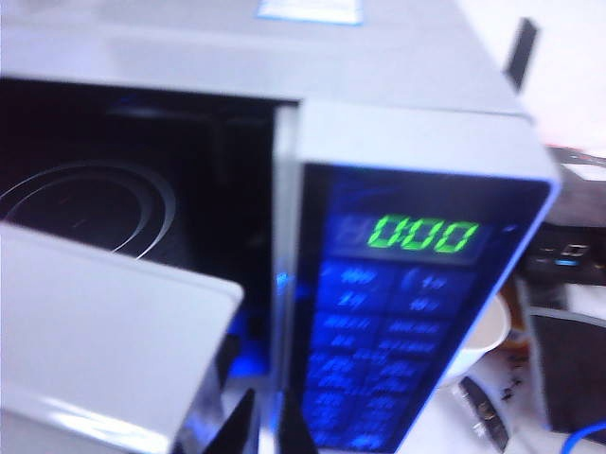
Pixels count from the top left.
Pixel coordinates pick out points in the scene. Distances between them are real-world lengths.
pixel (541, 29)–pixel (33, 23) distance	52.0 centimeters
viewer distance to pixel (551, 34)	49.8 centimeters
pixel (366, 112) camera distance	12.9 centimeters
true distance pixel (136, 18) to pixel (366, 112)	10.5 centimeters
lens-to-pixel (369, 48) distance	16.6 centimeters
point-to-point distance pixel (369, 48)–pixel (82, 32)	10.6 centimeters
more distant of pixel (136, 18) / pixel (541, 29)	Pixel (541, 29)
